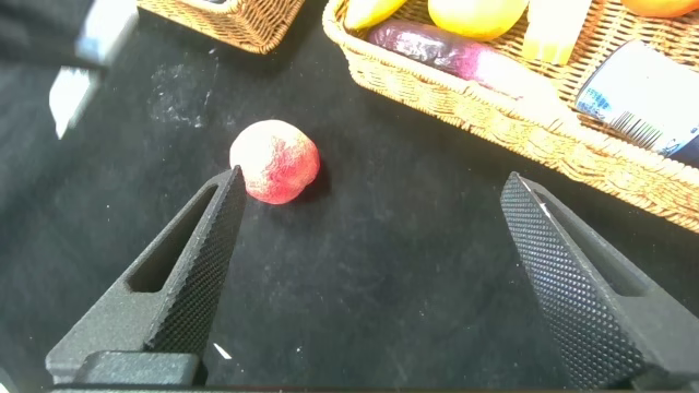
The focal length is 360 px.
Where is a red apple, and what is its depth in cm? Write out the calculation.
Pixel: (275, 154)
Edges: (244, 129), (302, 190)
Size in pixels = sqrt((302 - 244)**2 + (190 - 129)**2) = 84 px
Physical size ~ 6.7 cm
Depth = focal length * physical size / size in pixels = 360 * 6.7 / 84 = 28.7 cm
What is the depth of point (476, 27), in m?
0.268
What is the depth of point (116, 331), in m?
0.071
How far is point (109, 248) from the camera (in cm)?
38.7
